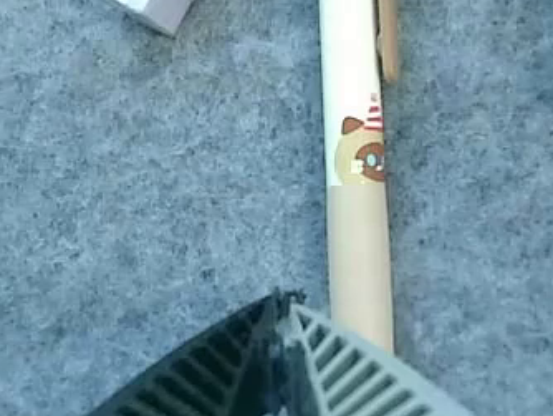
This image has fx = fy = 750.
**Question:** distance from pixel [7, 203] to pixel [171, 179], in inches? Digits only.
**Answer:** 1.4

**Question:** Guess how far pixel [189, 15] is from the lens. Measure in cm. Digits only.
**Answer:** 15.2

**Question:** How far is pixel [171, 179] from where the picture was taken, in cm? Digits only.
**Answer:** 14.8

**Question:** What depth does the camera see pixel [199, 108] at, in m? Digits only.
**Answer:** 0.149

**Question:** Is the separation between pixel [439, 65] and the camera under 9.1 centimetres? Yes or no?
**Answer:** No

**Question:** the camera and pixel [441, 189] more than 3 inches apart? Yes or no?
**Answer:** Yes

